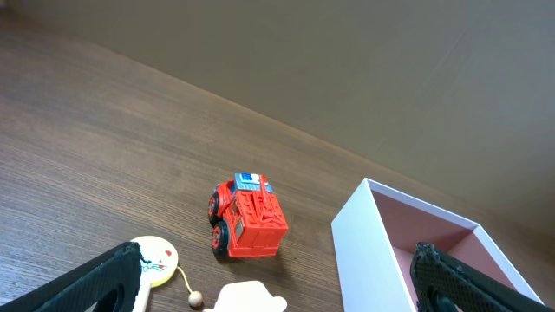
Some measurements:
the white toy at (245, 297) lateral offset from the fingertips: Left: 2.5 cm
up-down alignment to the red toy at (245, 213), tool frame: Down: 8.9 cm
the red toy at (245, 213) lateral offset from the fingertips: Left: 3.0 cm
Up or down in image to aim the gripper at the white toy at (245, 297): Down
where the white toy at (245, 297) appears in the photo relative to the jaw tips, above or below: Below
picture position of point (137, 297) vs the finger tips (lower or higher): Lower
